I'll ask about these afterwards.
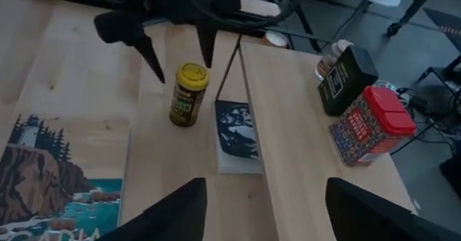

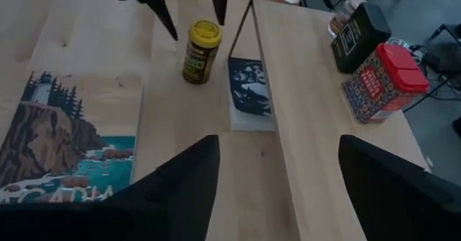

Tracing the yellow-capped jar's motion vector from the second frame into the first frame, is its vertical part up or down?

down

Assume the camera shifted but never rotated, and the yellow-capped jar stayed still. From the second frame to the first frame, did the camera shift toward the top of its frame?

yes

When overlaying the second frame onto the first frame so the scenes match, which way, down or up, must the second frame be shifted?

down

